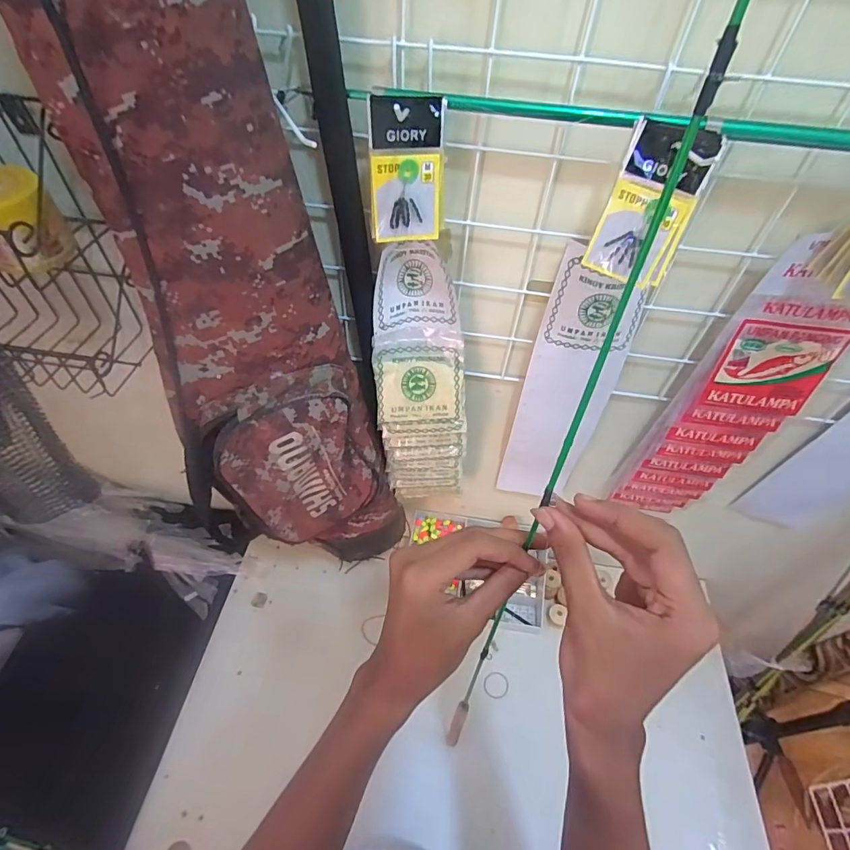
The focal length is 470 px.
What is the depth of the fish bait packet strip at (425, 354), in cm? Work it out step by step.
Edge pixels: (409, 241), (420, 498)
Actual span ≈ 29.5 cm
Span in pixels = sqrt((420 - 409)^2 + (498 - 241)^2) = 257 px
Distance from the camera = focal length * actual span / span in pixels = 470 * 29.5 / 257 = 53.9 cm
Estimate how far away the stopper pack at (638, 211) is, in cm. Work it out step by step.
Edge pixels: (684, 127), (622, 282)
Actual span ≈ 11.6 cm
Span in pixels = sqrt((684 - 622)^2 + (282 - 127)^2) = 167 px
Distance from the camera = focal length * actual span / span in pixels = 470 * 11.6 / 167 = 32.6 cm
